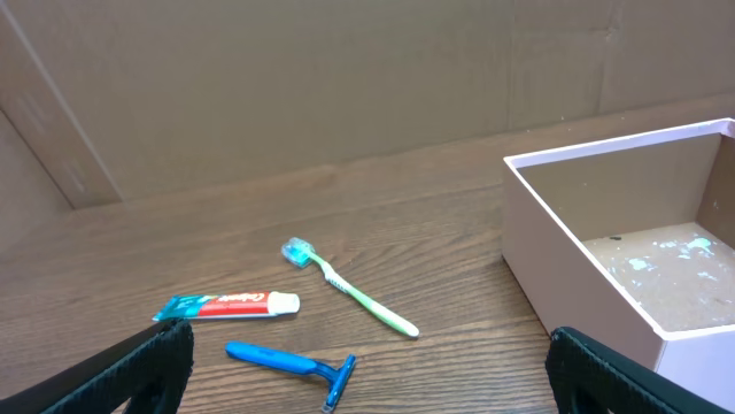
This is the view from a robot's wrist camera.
**If the white-capped toothpaste tube located at x=254, y=304 were pushed to the left in the image, would it end up nearer the photo's centre?**
no

**If the picture were mirrored top-to-bottom, would the toothbrush located at x=300, y=252 then sit nearer the top edge than the blue razor located at x=284, y=361?**
no

